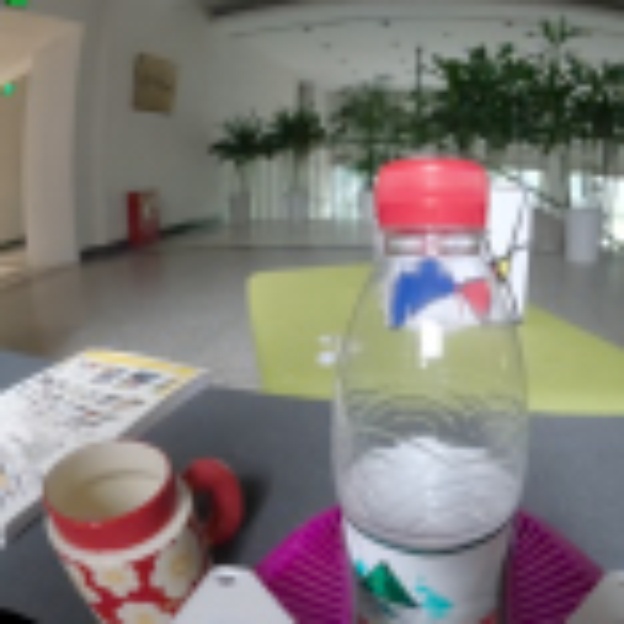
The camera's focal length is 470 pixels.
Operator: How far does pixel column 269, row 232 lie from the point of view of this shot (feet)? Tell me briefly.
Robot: Somewhere near 17.5 ft.
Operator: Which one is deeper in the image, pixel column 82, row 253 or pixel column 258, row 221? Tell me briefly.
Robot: Pixel column 258, row 221, I'd say.
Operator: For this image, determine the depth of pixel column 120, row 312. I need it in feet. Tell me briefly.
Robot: Roughly 8.3 ft from the viewpoint.
